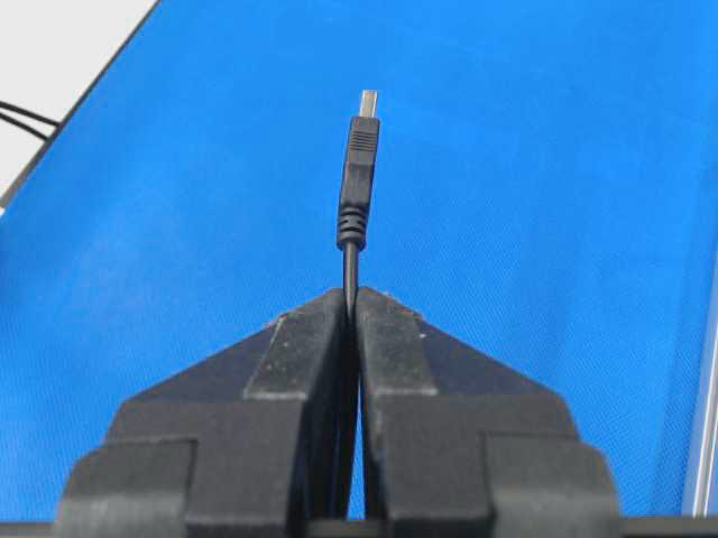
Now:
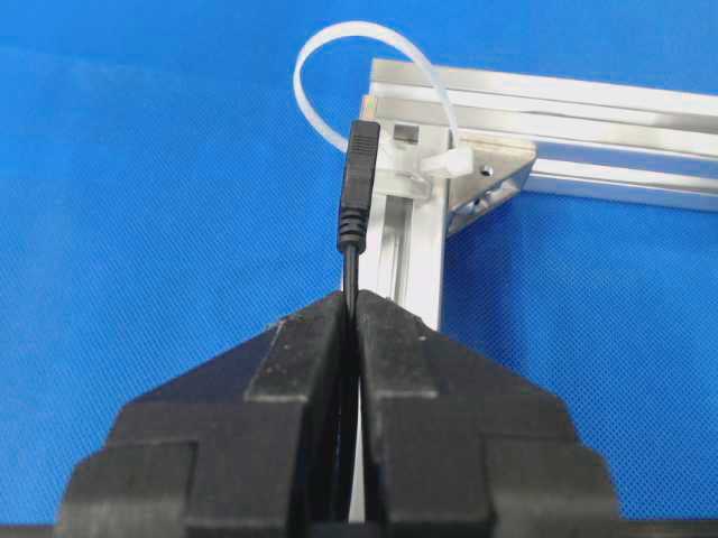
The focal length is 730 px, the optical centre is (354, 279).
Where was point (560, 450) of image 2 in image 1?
on the gripper
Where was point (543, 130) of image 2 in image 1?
out of view
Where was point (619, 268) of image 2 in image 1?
out of view
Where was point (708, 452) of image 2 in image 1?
out of view
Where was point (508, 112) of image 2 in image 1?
out of view
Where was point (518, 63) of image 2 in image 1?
out of view
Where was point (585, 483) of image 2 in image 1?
on the gripper
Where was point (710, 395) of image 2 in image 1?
out of view
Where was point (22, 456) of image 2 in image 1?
hidden
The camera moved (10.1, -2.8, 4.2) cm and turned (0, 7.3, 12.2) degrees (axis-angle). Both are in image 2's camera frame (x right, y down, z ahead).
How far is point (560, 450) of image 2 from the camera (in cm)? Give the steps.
Same point in image 1: it moves with the camera, so can't triangulate
Estimated depth ≈ 7.4 cm
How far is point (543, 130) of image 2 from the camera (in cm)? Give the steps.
Same point in image 1: out of view, so can't triangulate
Estimated depth ≈ 23.4 cm
